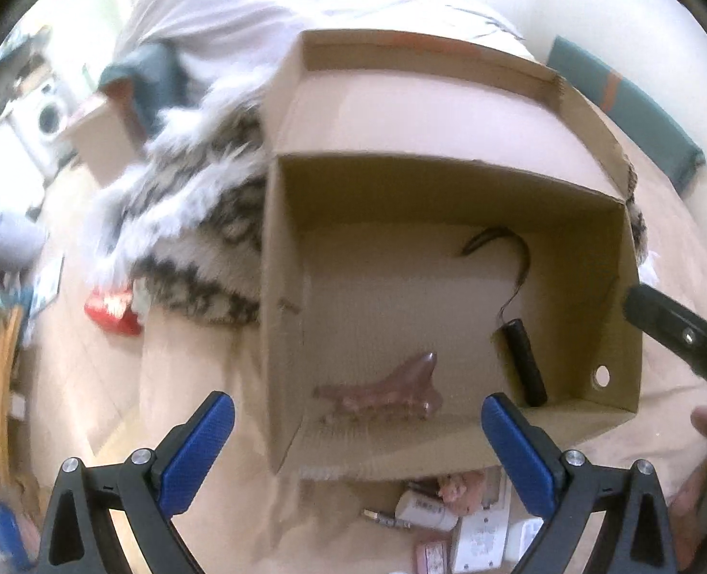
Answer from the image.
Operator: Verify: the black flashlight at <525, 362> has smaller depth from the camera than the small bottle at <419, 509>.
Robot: no
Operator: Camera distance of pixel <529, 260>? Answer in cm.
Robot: 25.9 cm
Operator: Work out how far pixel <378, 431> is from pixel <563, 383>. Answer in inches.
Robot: 7.8 in
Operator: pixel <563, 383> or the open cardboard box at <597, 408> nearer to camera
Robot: the open cardboard box at <597, 408>
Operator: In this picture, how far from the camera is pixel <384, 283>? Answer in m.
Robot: 0.253 m
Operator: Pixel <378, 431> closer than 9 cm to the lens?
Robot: no
